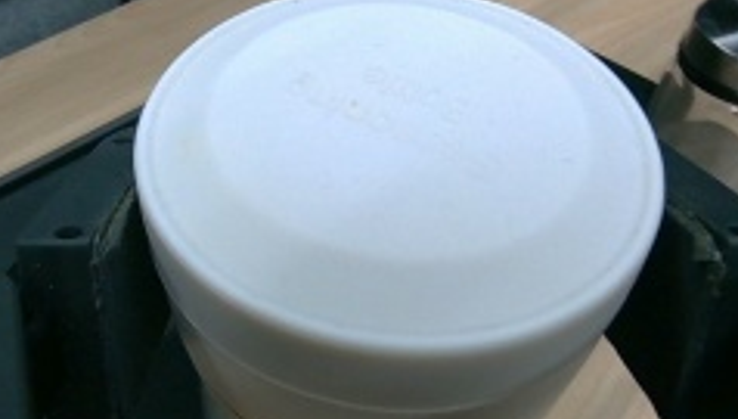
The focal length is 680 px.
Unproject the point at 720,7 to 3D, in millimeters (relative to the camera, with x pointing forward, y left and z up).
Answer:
(272, -140, 80)

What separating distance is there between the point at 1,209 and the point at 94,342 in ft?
0.970

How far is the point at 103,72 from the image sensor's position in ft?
1.375

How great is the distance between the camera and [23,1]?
178.0cm

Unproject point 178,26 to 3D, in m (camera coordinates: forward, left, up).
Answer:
(0.452, 0.133, 0.127)

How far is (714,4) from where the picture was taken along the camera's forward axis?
0.897 ft

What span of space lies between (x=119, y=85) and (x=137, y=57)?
29 mm

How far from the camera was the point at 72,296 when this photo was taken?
71 mm

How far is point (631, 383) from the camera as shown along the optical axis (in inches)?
10.43

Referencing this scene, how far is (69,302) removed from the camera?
0.072 meters

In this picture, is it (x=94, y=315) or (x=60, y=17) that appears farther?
(x=60, y=17)

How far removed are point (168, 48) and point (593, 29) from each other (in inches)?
10.93

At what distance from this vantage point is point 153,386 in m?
0.261

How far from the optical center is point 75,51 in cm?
43.6

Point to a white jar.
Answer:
(395, 243)

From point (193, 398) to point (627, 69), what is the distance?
301 mm
